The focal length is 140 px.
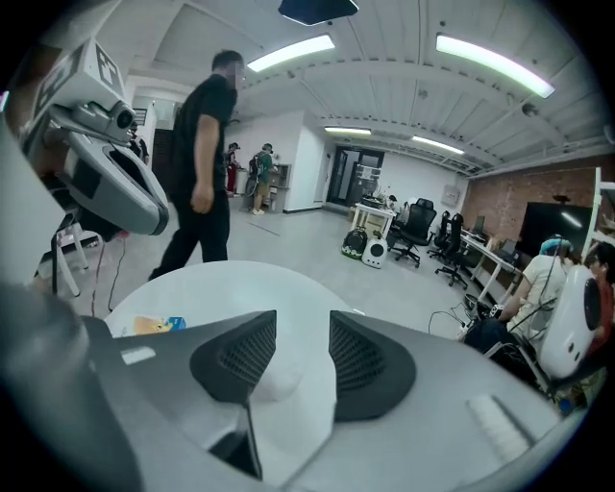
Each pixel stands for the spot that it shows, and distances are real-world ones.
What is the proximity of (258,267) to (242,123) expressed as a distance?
210.70 inches

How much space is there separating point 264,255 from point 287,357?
1575mm

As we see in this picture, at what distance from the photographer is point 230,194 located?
3632 millimetres

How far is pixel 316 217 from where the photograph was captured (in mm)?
3958

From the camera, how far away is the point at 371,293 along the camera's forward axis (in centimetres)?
137.3

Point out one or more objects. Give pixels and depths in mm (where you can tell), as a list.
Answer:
- white container (280, 384)
- round white tabletop (241, 288): 333 mm

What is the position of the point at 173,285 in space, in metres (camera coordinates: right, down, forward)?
(-0.303, 0.100, 0.259)

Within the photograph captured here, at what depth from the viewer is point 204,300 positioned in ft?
0.904

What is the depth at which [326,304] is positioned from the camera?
1.031ft

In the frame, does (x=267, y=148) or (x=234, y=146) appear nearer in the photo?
(x=267, y=148)

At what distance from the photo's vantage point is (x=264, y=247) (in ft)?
6.210

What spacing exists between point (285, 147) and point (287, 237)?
97.72 inches

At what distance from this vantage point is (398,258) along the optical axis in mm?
2230

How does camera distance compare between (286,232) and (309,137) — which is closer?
(286,232)

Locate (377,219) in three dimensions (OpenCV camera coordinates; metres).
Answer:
(1.966, -0.628, 3.740)

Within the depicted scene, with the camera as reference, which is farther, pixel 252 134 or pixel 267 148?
pixel 252 134

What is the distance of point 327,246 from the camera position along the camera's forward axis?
2274 millimetres

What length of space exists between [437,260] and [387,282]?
7.199ft
